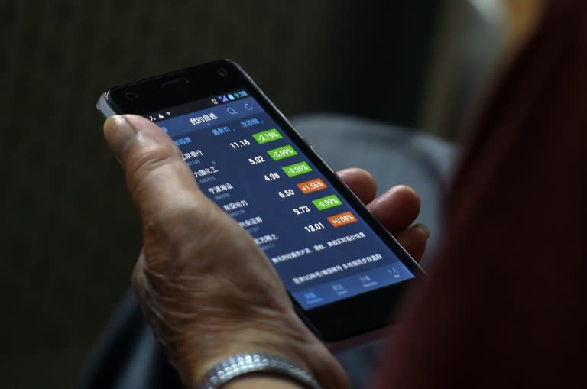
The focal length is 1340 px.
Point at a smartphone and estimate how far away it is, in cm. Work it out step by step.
Location: (278, 195)
Endpoints: (163, 76), (393, 319)
Size in the image = √((393 − 163)² + (319 − 76)²) = 335 px
Real size ≈ 12.5 cm
Distance from the camera = focal length × real size ÷ size in the image = 1340 × 12.5 ÷ 335 = 50.0 cm
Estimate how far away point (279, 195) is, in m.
0.502
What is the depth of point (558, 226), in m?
0.322
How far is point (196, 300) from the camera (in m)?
0.452
